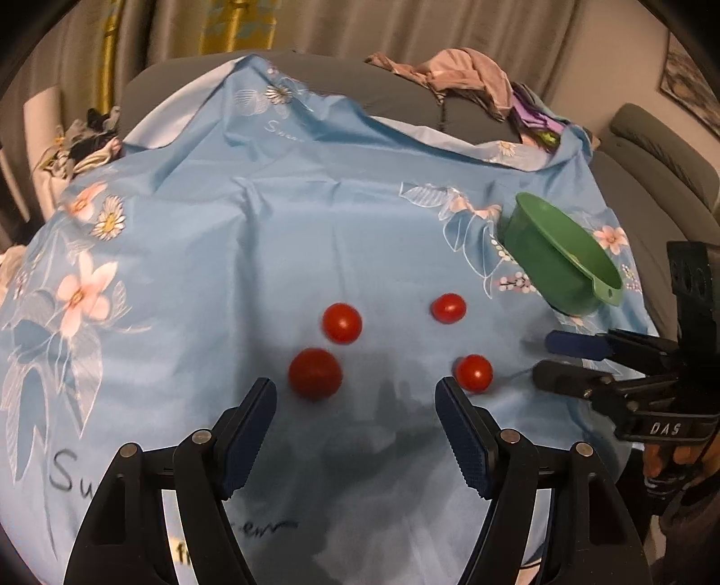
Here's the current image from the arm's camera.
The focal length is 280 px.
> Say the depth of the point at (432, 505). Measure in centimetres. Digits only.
12.7
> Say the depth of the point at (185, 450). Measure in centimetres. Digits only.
6.2
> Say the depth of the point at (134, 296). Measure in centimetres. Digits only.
17.3
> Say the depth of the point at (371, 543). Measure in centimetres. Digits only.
10.7
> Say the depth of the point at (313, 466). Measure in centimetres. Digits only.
13.2
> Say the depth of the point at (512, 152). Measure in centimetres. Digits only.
55.3
